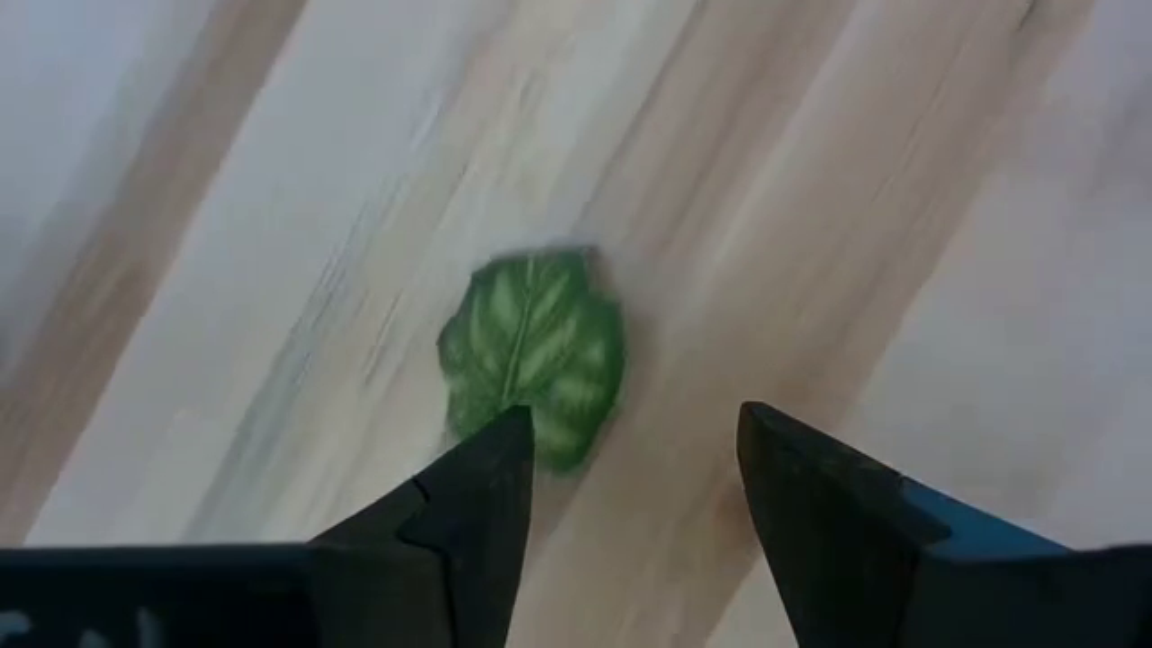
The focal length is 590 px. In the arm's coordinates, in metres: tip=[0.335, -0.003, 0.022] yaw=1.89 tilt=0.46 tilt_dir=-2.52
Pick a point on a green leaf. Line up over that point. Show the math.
Green leaf: at (535, 353)
Going straight down, the gripper lands at: (643, 420)
Gap right in the image ≈ -0.022 m
Gap up in the image ≈ 0.016 m
Image right, in the arm's axes = (cos(yaw), sin(yaw)) = (cos(1.89), sin(1.89)) = (-0.314, 0.949)
Image up, in the arm's axes = (-sin(yaw), cos(yaw)) = (-0.949, -0.314)
Move = gap right × image right + gap up × image up = -0.022 × (-0.314, 0.949) + 0.016 × (-0.949, -0.314) = (-0.008, -0.026) m
Target = tip + move = (0.335, -0.003) + (-0.008, -0.026) = (0.327, -0.029) m
Distance to move = √((-0.008)² + (-0.026)²) = 0.027 m
Lined up before the move (within 0.02 m)? 0.027 ≥ 0.02, so no
